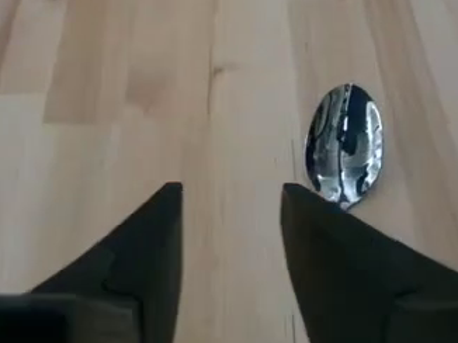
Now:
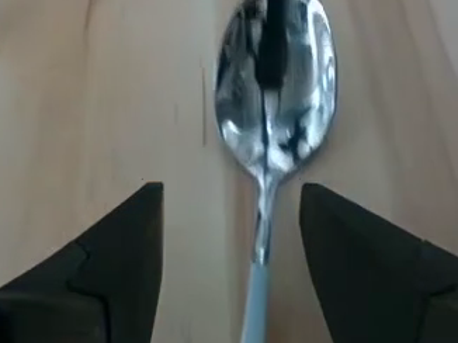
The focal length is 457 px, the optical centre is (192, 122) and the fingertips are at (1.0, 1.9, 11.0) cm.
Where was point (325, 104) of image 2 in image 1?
[376, 164]
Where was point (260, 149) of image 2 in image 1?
[337, 189]
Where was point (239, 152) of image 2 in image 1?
[323, 190]
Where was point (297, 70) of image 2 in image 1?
[361, 145]
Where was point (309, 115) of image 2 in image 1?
[367, 170]
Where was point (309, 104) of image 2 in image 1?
[366, 164]
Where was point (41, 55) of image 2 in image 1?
[178, 117]
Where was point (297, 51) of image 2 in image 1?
[361, 133]
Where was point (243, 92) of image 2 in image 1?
[326, 155]
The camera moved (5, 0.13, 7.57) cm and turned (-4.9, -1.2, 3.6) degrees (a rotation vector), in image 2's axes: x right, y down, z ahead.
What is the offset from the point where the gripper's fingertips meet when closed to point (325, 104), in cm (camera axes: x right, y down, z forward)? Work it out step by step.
In image 1: (376, 164)
Lens distortion: small
Corrected for the turn = (376, 164) rotated by (4.9, 1.2, -3.6) degrees = (388, 113)
Shift in x = 388 - 325 = 63 px
Pixels from centre = 388 - 192 = 196 px
Depth = (focal length * move right - pixels from centre * move ahead) / shift = (457 * 5 - 196 * 7.57) / 63 = (2285 - 1483.72) / 63 = 801.28 / 63 = 12.7 cm
Right of the camera = (x - centre x) * depth / focal length = (325 - 192) * 12.7 / 457 = 3.7 cm
Down from the camera = (y - centre y) * depth / focal length = (104 - 122) * 12.7 / 457 = -0.5 cm
From the fingertips = (right, down, depth) - fingertips = (3.7, -0.5, 12.7) - (1.0, 1.9, 11.0) = (2.7, -2.4, 1.7) cm
Is that point where the fingertips would close? no
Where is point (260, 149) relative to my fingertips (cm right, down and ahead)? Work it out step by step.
In image 1: (337, 189)
Lens distortion: small
Corrected for the turn = (337, 189) rotated by (4.9, 1.2, -3.6) degrees = (349, 140)
Shift in x = 349 - 260 = 89 px
Pixels from centre = 349 - 192 = 157 px
Depth = (focal length * move right - pixels from centre * move ahead) / shift = (457 * 5 - 157 * 7.57) / 89 = (2285 - 1188.49) / 89 = 1096.51 / 89 = 12.3 cm
Right of the camera = (x - centre x) * depth / focal length = (260 - 192) * 12.3 / 457 = 1.8 cm
Down from the camera = (y - centre y) * depth / focal length = (149 - 122) * 12.3 / 457 = 0.7 cm
From the fingertips = (right, down, depth) - fingertips = (1.8, 0.7, 12.3) - (1.0, 1.9, 11.0) = (0.8, -1.2, 1.3) cm
Is that point where the fingertips would close? no
